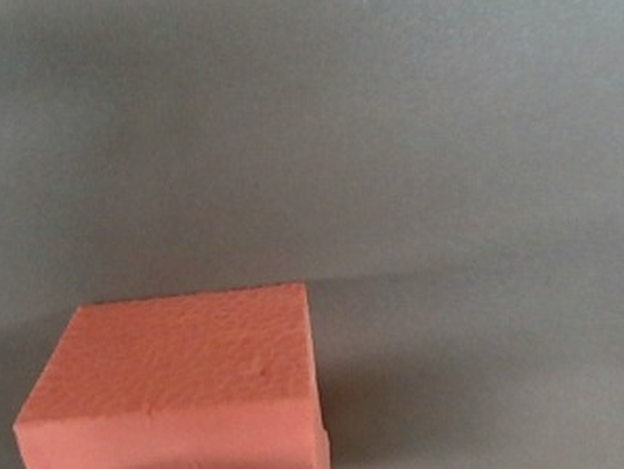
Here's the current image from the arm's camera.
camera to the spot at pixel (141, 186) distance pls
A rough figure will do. It's 20 centimetres away.
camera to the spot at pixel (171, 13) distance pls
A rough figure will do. It's 19 centimetres away.
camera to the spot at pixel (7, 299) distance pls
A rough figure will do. It's 21 centimetres away.
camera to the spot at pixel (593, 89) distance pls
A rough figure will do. It's 20 centimetres away.
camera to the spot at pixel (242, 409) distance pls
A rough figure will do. It's 16 centimetres away.
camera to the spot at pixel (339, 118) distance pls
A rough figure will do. It's 20 centimetres away.
